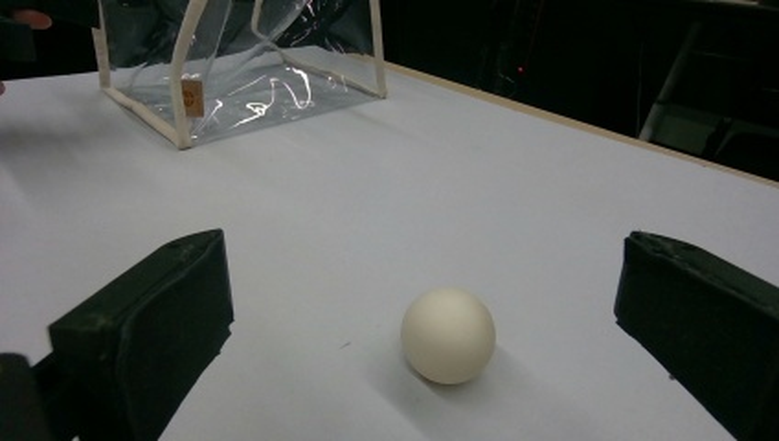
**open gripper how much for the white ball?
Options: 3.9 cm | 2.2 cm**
3.9 cm

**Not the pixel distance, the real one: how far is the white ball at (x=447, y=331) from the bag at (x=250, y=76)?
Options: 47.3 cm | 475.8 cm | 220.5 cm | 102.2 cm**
47.3 cm

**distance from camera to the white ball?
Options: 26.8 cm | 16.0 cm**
16.0 cm

